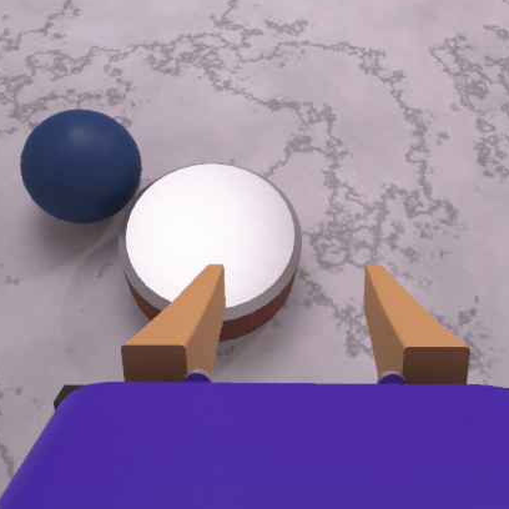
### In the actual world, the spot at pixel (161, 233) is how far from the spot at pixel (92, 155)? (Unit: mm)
47 mm

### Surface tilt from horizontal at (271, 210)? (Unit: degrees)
0°

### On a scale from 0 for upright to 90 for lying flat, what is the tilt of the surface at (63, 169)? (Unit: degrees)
52°

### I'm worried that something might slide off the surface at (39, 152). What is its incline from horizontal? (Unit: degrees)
36°

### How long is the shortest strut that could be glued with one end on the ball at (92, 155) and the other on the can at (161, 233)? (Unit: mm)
6 mm

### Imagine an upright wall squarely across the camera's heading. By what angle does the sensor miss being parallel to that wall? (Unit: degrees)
62°

